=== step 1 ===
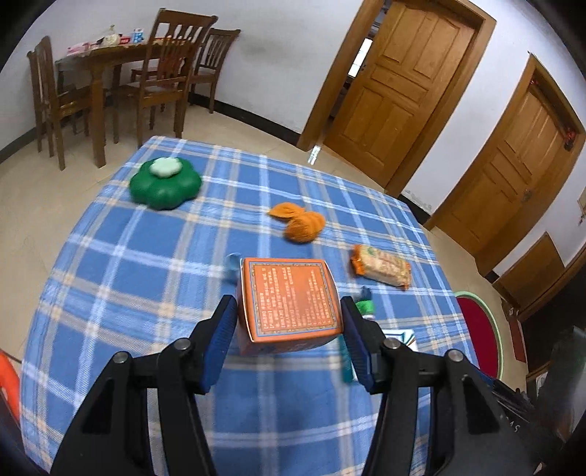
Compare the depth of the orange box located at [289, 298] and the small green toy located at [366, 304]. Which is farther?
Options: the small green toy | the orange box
the small green toy
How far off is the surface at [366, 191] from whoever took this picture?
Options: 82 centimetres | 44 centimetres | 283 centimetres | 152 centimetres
44 centimetres
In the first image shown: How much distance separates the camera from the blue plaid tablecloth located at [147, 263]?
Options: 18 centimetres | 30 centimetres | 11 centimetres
18 centimetres
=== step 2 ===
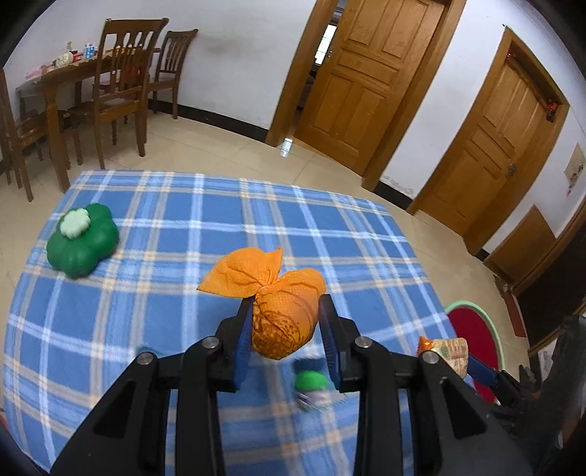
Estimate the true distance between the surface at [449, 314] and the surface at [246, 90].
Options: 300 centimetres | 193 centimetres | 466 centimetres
193 centimetres
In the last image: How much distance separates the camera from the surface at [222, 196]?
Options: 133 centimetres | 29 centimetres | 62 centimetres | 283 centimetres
29 centimetres
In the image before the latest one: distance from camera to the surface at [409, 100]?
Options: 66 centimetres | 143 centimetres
143 centimetres
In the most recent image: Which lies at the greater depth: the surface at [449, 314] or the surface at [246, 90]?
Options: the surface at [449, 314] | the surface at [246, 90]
the surface at [246, 90]
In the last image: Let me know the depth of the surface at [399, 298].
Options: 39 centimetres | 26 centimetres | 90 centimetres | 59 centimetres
26 centimetres
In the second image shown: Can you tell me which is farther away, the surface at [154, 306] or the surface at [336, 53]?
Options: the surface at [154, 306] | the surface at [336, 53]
the surface at [336, 53]
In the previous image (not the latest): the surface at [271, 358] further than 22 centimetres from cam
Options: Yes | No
No
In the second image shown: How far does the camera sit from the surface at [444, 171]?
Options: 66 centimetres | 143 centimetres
143 centimetres
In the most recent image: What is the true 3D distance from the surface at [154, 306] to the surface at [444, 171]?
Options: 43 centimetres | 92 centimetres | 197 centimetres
197 centimetres
